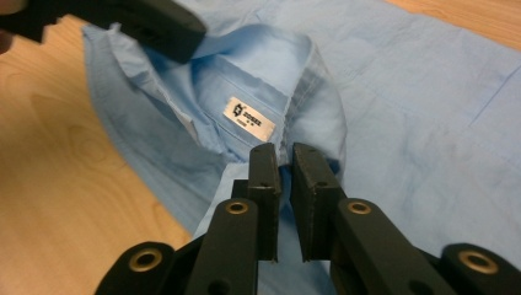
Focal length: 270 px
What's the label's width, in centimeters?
1.2

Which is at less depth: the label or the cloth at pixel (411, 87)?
label

